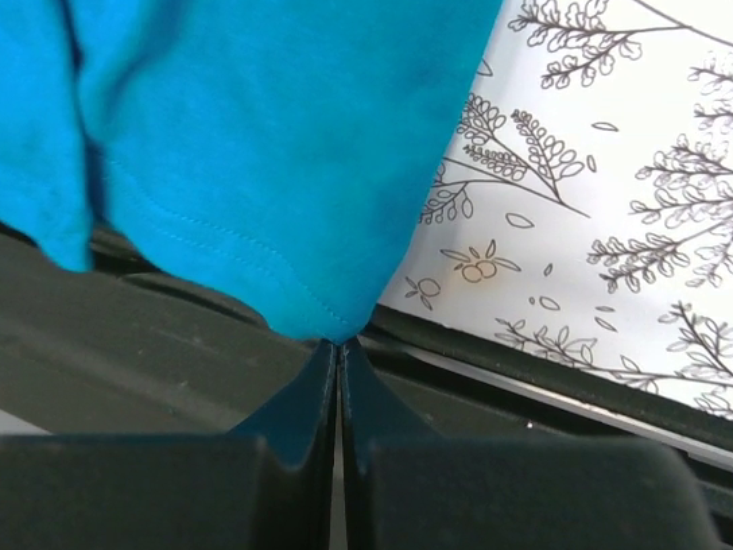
Give me the range from the camera to the spot at pixel (216, 178). Use mm. No need to be exact. Just the number. -> 141
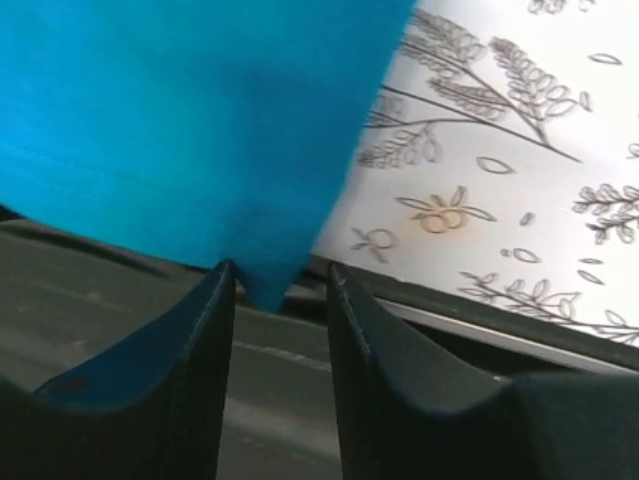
Give me the range from the camera to the spot at pixel (36, 109). Use mm. No need to be exact. Just the number. -> 123
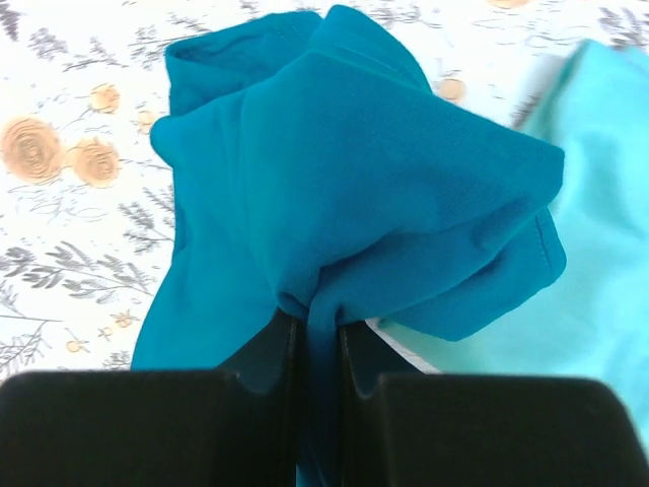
Give me the range from the camera to the spot at pixel (485, 129). Use mm. No need to be exact. Just the number. -> 110
